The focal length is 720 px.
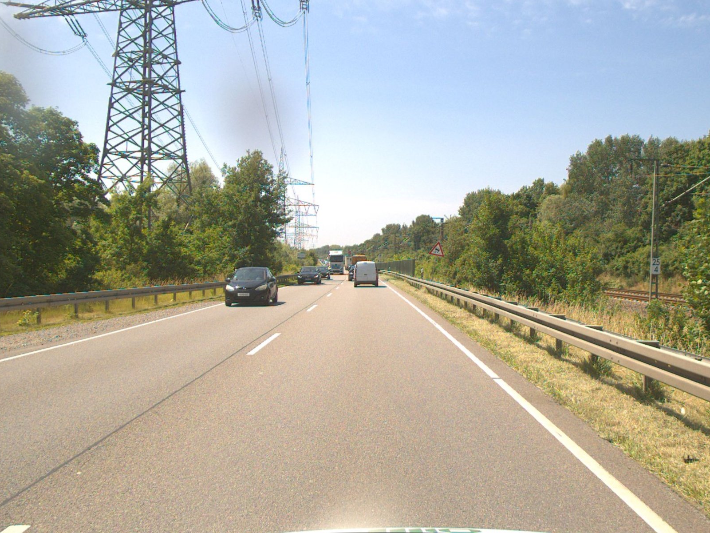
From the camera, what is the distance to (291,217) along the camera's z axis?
6259 cm

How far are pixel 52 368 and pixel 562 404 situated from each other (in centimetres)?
736

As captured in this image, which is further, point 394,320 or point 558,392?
point 394,320

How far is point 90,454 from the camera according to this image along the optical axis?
19.1 ft

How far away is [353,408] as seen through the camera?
7.50 metres

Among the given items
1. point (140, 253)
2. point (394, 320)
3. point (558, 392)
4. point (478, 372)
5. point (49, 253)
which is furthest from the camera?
point (140, 253)

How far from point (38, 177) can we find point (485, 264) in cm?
2183

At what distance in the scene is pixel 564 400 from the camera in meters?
7.91

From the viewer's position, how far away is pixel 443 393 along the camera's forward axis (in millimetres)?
8518

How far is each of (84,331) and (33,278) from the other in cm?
1346

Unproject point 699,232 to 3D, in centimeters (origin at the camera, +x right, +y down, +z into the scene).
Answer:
(642, -61, 1310)

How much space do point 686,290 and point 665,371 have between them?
652cm

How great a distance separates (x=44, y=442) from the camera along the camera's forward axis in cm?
629

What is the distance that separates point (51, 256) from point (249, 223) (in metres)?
29.4

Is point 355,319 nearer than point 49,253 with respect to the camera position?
Yes

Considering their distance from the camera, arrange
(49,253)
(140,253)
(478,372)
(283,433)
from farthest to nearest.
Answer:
(140,253) → (49,253) → (478,372) → (283,433)

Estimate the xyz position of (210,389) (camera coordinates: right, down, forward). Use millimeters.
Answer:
(-1750, 1420, 8766)

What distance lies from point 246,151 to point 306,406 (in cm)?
5586

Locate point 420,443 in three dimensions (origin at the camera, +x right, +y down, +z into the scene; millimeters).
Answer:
(561, 1440, 6112)

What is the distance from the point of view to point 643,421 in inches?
263

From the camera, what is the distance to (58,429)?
6730 millimetres

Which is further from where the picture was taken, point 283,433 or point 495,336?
point 495,336

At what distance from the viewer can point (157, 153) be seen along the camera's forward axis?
80841 mm
